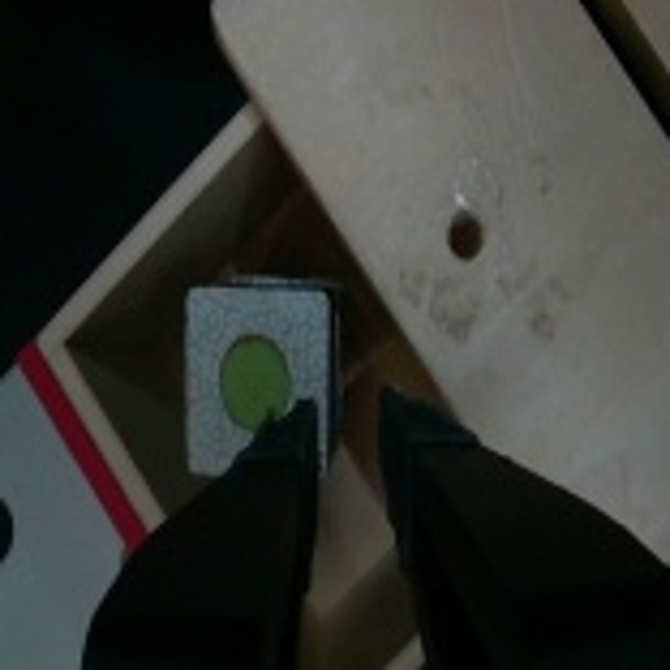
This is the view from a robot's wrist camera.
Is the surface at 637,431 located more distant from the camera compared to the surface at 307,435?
yes
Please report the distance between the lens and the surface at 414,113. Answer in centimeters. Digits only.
16.1
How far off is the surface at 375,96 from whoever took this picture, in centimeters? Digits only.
16.1
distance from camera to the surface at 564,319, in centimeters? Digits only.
15.8
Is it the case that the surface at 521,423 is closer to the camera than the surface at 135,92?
yes
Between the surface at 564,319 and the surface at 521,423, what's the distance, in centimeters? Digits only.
2.1
